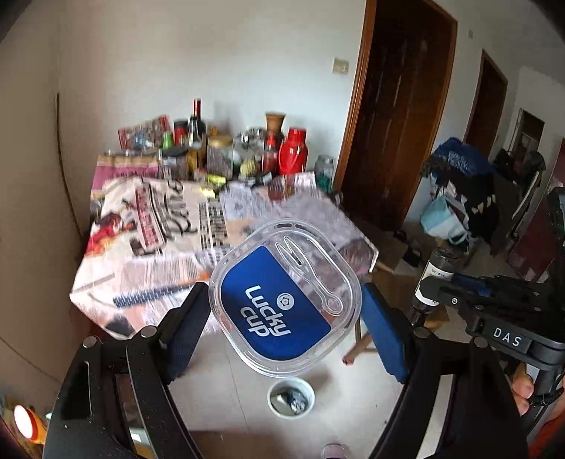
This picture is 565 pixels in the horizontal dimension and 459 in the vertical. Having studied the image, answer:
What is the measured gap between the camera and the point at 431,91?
1.19 meters

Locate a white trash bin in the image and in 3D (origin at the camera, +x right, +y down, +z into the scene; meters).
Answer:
[290, 397], at (0.030, 0.681, 0.735)

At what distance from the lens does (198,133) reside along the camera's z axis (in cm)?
74.3

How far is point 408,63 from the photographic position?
123.4 cm

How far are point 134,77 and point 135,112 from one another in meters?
0.16

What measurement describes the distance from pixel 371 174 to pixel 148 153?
185.7 centimetres

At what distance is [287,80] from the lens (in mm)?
884

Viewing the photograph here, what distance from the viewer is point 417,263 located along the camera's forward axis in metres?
1.50

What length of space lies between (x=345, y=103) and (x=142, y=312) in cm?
123.8

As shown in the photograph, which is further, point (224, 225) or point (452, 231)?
point (452, 231)

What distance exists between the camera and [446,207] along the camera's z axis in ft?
3.93

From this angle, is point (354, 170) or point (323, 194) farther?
point (354, 170)

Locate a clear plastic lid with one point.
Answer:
(285, 296)

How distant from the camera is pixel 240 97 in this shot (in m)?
0.87

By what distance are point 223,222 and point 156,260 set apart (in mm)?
207

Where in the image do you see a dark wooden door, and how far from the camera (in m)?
[403, 111], 1.475 m

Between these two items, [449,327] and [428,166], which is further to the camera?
[428,166]

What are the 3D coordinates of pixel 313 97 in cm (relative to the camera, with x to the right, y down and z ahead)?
(15.2, -65.1, 97.3)

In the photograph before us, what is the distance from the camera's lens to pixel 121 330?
0.43 metres

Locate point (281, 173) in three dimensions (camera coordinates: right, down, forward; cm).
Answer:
(-0.4, -20.5, 81.6)
